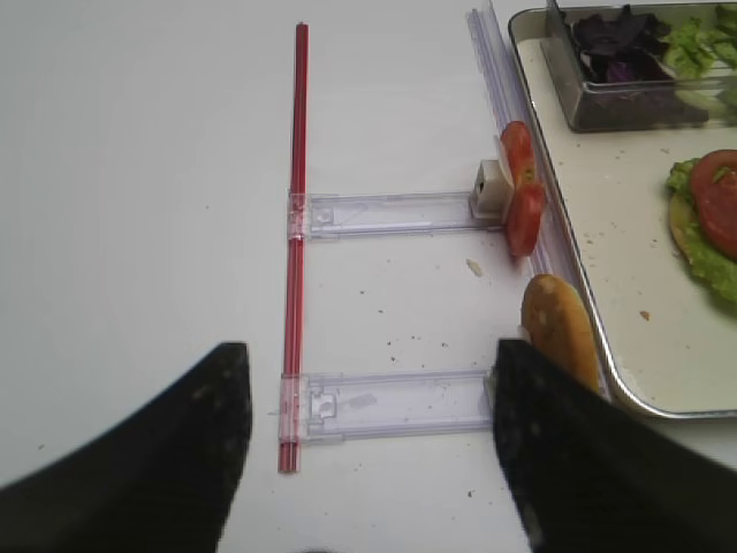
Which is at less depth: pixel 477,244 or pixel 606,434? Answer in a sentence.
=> Pretty sure it's pixel 606,434.
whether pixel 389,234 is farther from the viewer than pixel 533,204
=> Yes
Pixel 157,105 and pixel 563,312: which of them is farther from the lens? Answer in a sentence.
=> Pixel 157,105 is further.
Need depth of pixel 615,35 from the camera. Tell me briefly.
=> Estimated at 0.480 m.
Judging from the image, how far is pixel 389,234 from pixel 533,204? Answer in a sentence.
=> My estimate is 0.104 m.
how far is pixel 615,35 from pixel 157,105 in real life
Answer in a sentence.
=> The distance is about 0.390 m.
